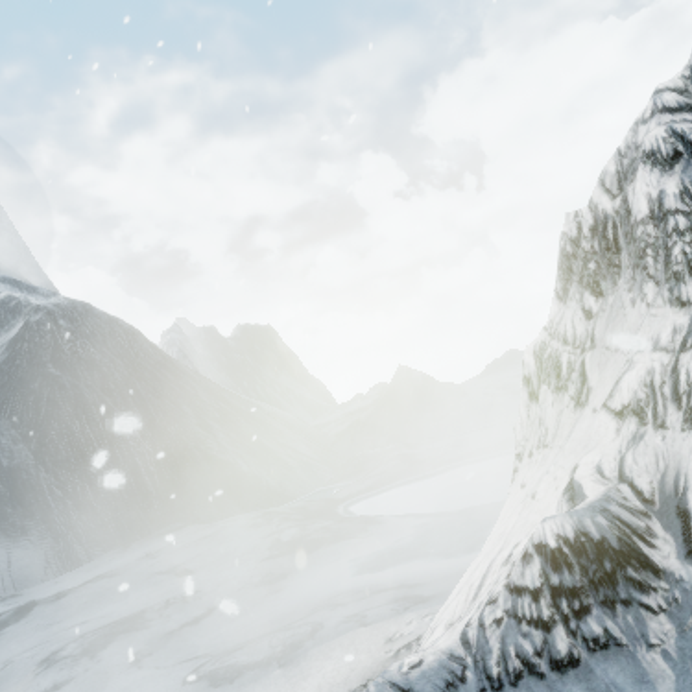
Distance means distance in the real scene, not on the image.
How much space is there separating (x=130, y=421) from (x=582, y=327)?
20357 mm

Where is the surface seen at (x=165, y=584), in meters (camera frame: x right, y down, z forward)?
(-3.62, 4.81, 12.42)

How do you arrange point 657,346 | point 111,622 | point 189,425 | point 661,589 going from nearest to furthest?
1. point 661,589
2. point 657,346
3. point 111,622
4. point 189,425

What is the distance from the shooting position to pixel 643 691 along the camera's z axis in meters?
2.33

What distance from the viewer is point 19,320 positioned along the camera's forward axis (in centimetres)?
2907

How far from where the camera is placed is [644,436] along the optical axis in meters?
3.37

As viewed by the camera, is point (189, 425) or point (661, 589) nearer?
point (661, 589)

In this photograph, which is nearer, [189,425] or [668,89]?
[668,89]

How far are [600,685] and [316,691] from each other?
3.54 m

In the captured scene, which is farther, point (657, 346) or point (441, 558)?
point (441, 558)

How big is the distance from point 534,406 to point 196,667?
489 centimetres

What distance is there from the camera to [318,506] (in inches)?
659

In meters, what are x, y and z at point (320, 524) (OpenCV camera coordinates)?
(-0.51, 3.82, 12.85)

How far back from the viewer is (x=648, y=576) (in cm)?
268

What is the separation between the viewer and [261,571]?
1081cm

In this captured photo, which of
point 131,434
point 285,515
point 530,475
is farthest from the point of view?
point 131,434

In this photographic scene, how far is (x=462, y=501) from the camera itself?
13.3 metres

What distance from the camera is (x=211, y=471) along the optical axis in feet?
71.8

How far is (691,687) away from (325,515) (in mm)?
13170

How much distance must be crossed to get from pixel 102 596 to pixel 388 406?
20.5 m

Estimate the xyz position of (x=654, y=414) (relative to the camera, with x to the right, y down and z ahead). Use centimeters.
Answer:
(182, 40, 339)

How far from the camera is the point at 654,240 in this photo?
4.13 meters

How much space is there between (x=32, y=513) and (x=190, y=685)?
48.4ft
